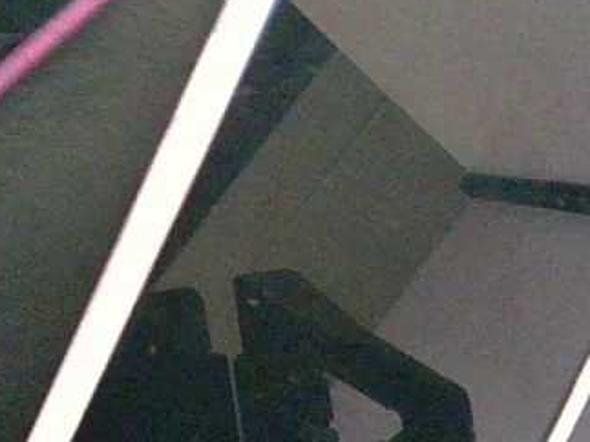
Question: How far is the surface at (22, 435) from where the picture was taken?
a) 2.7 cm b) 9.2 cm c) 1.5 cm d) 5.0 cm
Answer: b)

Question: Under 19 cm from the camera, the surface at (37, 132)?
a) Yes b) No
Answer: a)

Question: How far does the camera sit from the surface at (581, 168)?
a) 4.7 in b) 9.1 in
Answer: a)

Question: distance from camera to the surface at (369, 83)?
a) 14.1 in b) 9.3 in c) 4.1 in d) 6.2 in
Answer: c)

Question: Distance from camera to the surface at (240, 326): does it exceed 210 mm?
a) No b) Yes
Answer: a)

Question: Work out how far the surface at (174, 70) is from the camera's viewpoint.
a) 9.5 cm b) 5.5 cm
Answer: a)

